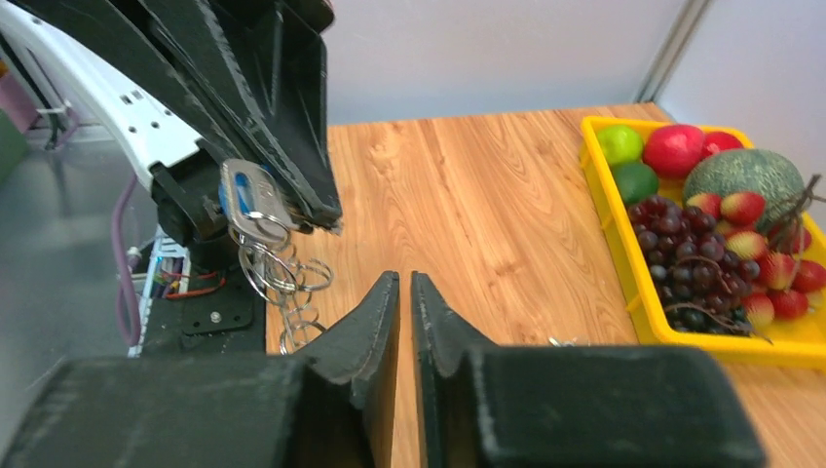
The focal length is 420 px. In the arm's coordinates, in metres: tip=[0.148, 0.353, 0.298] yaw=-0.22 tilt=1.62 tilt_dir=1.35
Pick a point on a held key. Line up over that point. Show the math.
Held key: pixel (244, 200)
Spot straight below the gripper: below the picture
Offset right in the picture ≈ -0.042 m
Offset up in the picture ≈ -0.004 m
Picture right, in the arm's axes = (cos(yaw), sin(yaw)) = (cos(-0.22), sin(-0.22)) = (0.976, -0.218)
Picture up, in the arm's axes = (-sin(yaw), cos(yaw)) = (0.218, 0.976)
Move = offset right * picture right + offset up * picture up = -0.042 * (0.976, -0.218) + (-0.004) * (0.218, 0.976) = (-0.042, 0.005) m
Goal = tip + move = (0.148, 0.353) + (-0.042, 0.005) = (0.106, 0.358) m
Distance to move = sqrt((-0.042)^2 + 0.005^2) = 0.042 m
Lined up before the move (within 0.02 m)? 0.042 >= 0.02, so no
